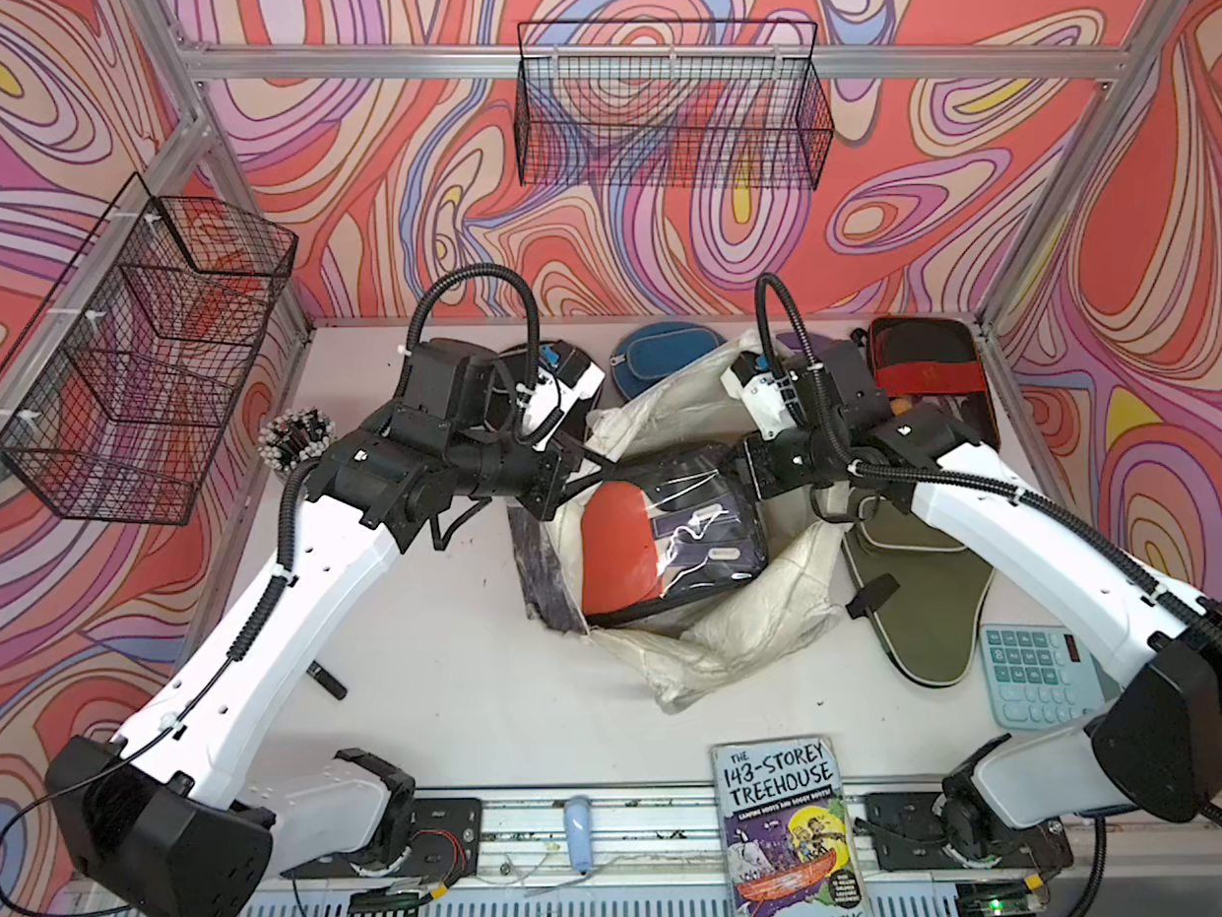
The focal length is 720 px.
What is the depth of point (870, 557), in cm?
93.3
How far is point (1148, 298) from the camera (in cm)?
89.7
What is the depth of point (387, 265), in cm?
117.6
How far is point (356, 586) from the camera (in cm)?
47.7
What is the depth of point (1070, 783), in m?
0.54
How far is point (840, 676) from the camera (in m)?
0.86
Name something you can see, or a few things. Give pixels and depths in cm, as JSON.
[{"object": "treehouse paperback book", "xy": [786, 802], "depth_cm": 74.6}]
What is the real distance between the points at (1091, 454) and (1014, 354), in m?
0.25
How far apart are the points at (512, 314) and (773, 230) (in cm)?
45.9
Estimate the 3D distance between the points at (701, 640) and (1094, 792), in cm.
36.2
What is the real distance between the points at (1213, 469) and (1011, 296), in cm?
46.6
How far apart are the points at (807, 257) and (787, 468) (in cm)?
58.5
